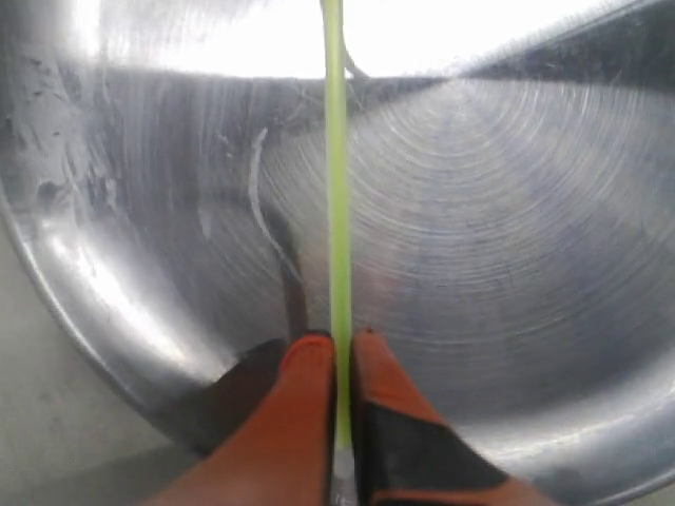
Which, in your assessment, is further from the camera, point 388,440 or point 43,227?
point 43,227

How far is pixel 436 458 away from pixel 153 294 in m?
0.111

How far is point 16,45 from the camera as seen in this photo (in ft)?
0.469

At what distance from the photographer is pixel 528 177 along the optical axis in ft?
0.505

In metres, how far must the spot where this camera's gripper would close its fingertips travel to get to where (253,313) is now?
0.048

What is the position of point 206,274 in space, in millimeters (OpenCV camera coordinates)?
(-39, 14, 158)

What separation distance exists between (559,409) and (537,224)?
5.7 cm

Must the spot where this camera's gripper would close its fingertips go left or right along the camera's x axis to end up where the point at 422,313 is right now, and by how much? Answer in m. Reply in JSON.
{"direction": "right", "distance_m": 0.025}

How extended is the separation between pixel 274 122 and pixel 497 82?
6.5 centimetres

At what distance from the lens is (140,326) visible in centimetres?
15.6

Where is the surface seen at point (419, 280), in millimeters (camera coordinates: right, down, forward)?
(25, 16, 158)

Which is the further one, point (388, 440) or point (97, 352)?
point (97, 352)

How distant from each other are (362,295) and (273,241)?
0.104ft

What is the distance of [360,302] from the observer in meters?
0.159

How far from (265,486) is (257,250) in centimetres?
9.9

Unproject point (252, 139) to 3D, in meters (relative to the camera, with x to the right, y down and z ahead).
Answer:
(-0.024, -0.026, 0.153)

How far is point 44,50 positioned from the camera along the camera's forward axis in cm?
14.6

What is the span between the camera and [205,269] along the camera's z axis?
0.158m

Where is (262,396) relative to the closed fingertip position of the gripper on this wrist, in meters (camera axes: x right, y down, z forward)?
(-0.024, 0.019, 0.040)

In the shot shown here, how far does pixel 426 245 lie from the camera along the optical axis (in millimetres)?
157

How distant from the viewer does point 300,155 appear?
0.154 m

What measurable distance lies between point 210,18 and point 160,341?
9.5cm

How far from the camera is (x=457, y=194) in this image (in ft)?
0.508

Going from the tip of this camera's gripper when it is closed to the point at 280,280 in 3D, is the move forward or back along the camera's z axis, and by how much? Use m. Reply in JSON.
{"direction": "forward", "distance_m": 0.038}

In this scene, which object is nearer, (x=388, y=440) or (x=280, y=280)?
(x=388, y=440)
